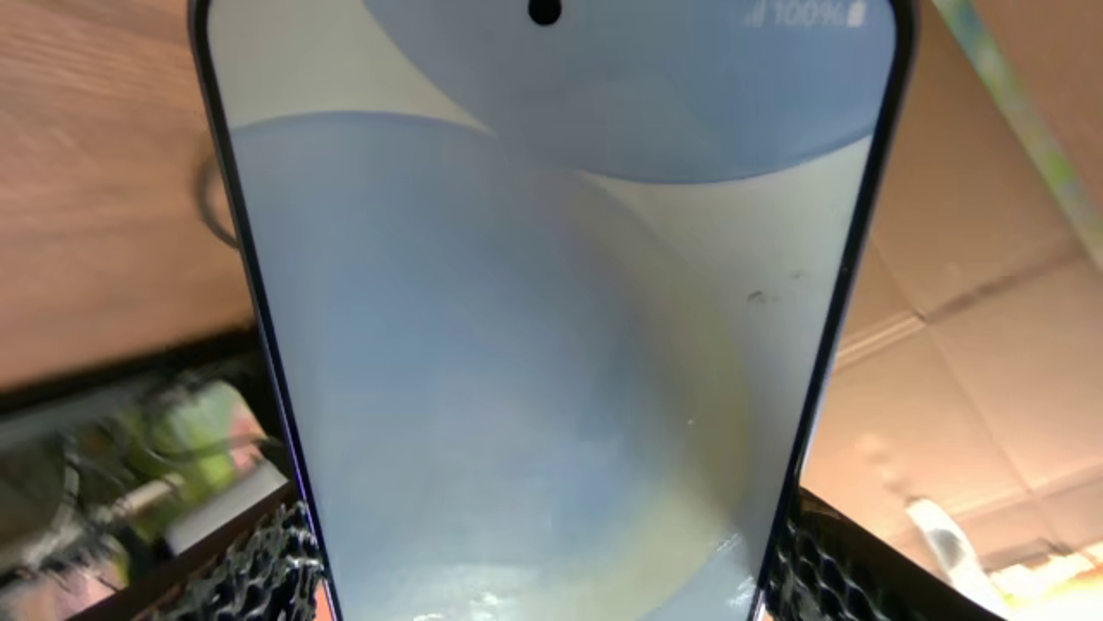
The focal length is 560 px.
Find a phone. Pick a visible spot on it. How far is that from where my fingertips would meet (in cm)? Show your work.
Where the fingertips would meet: pixel (547, 510), depth ≈ 9.5 cm
Phone: pixel (554, 181), depth ≈ 6.4 cm
Forward = object depth - fingertip depth = 6.4 - 9.5 = -3.1 cm
Right of the fingertips ≈ 0.1 cm
Down from the fingertips ≈ -4.9 cm
Straight-line distance = √(forward² + right² + down²) = √((-3.1)² + 0.1² + (-4.9)²) = 5.8 cm
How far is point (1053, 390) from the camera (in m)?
0.787
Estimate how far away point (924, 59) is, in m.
0.769
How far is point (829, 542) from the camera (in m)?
0.076
